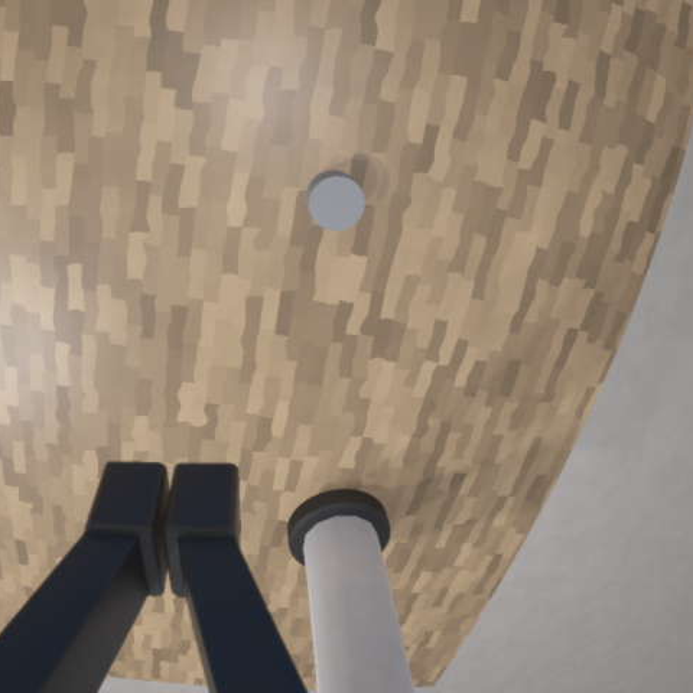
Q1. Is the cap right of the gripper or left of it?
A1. right

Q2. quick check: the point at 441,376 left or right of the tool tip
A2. right

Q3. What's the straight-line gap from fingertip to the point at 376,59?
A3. 32.2 cm

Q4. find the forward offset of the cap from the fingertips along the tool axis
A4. 28.5 cm

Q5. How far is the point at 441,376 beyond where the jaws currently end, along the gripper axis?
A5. 31.0 cm

